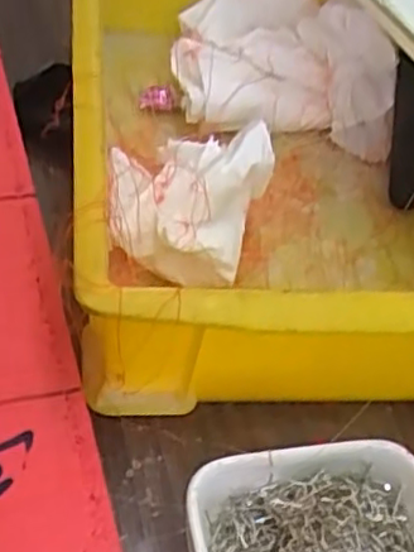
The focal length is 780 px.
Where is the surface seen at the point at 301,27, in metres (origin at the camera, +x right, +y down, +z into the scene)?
(0.044, -0.115, 0.396)

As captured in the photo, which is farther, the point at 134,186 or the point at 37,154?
the point at 37,154

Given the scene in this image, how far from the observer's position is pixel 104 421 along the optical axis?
0.280m

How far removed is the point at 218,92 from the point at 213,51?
20 millimetres

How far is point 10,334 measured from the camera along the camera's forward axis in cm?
27.4

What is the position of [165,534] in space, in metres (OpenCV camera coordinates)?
(-0.014, 0.090, 0.259)

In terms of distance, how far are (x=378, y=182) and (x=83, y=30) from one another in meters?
0.152

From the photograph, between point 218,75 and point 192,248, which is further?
point 218,75

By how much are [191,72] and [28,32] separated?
10.8cm

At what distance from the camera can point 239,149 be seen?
0.327m

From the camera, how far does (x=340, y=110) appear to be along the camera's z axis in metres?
0.372

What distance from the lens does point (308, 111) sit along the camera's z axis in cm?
38.3

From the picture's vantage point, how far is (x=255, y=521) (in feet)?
0.820

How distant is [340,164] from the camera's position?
0.382 m

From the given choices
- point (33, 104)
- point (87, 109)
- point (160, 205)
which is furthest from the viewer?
point (33, 104)

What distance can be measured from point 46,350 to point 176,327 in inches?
2.48

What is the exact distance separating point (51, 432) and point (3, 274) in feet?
0.229

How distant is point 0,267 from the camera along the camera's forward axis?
0.294 metres

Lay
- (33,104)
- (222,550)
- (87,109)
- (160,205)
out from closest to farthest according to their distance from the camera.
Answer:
1. (222,550)
2. (87,109)
3. (160,205)
4. (33,104)

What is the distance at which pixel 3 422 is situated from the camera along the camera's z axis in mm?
252

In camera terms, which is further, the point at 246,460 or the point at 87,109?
the point at 87,109

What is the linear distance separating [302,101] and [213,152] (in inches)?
3.37

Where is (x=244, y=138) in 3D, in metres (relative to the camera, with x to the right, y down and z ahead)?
(0.015, -0.054, 0.331)
